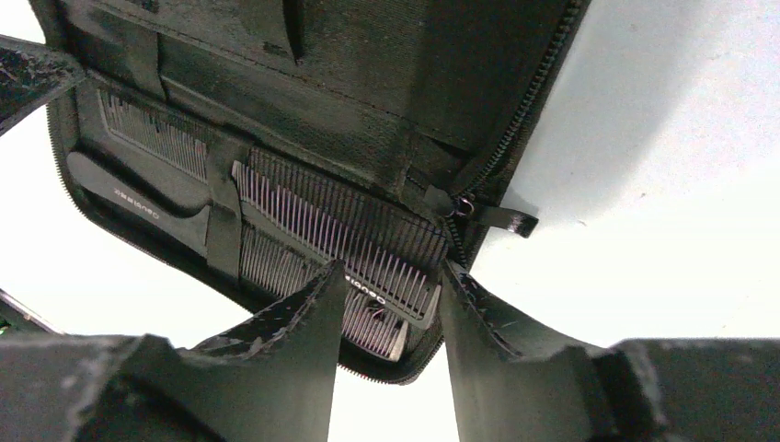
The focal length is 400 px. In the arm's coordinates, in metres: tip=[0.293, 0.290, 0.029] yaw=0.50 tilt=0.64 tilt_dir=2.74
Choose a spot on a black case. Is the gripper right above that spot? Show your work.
Black case: pixel (291, 133)
Going straight down, the gripper lands at: (395, 264)
Error right in the image: about -0.043 m
Error up in the image: about 0.047 m
Image right, in the arm's axes = (cos(yaw), sin(yaw)) = (cos(0.50), sin(0.50)) = (0.878, 0.479)
Image up, in the arm's axes = (-sin(yaw), cos(yaw)) = (-0.479, 0.878)
Move = error right * image right + error up * image up = -0.043 * (0.878, 0.479) + 0.047 * (-0.479, 0.878) = (-0.060, 0.021) m
Goal = tip + move = (0.293, 0.290) + (-0.060, 0.021) = (0.233, 0.311) m
Distance to move = sqrt((-0.060)^2 + 0.021^2) = 0.064 m
Lined up (within 0.02 m)? 0.064 >= 0.02, so no
